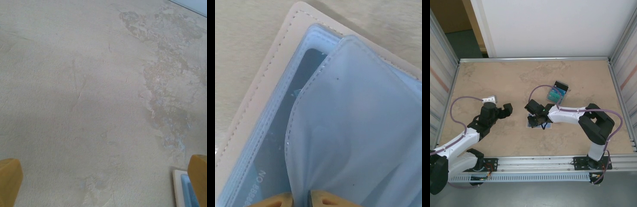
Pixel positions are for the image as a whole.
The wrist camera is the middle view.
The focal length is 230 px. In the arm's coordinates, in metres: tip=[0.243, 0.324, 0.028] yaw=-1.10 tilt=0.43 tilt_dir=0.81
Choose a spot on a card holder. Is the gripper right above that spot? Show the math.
Card holder: pixel (245, 120)
Going straight down, the gripper lands at: (302, 202)
Offset right in the picture ≈ -0.030 m
Offset up in the picture ≈ 0.032 m
Picture right, in the arm's axes = (cos(yaw), sin(yaw)) = (cos(-1.10), sin(-1.10)) = (0.454, -0.891)
Picture up, in the arm's axes = (-sin(yaw), cos(yaw)) = (0.891, 0.454)
Move = offset right × picture right + offset up × picture up = -0.030 × (0.454, -0.891) + 0.032 × (0.891, 0.454) = (0.015, 0.041) m
Goal = tip + move = (0.243, 0.324) + (0.015, 0.041) = (0.258, 0.365) m
Length of the move = √(0.015² + 0.041²) = 0.044 m
Lined up (within 0.02 m)? 0.044 ≥ 0.02, so no
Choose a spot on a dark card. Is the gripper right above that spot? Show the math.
Dark card: pixel (270, 155)
Going straight down, the gripper lands at: (302, 202)
Offset right in the picture ≈ -0.016 m
Offset up in the picture ≈ 0.016 m
Picture right, in the arm's axes = (cos(yaw), sin(yaw)) = (cos(-1.10), sin(-1.10)) = (0.454, -0.891)
Picture up, in the arm's axes = (-sin(yaw), cos(yaw)) = (0.891, 0.454)
Move = offset right × picture right + offset up × picture up = -0.016 × (0.454, -0.891) + 0.016 × (0.891, 0.454) = (0.007, 0.022) m
Goal = tip + move = (0.243, 0.324) + (0.007, 0.022) = (0.250, 0.346) m
Length of the move = √(0.007² + 0.022²) = 0.023 m
Lined up (within 0.02 m)? 0.023 ≥ 0.02, so no
